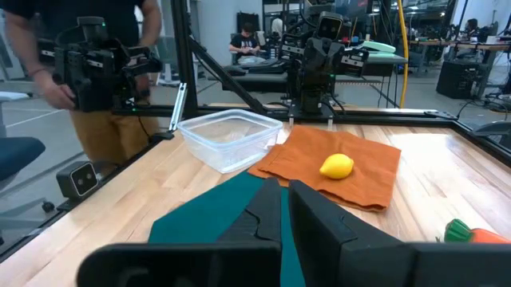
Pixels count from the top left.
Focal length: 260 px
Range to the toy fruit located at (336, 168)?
43.6 cm
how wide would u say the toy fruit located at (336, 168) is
4.6 cm
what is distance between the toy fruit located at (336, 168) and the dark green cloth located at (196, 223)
24.3 cm
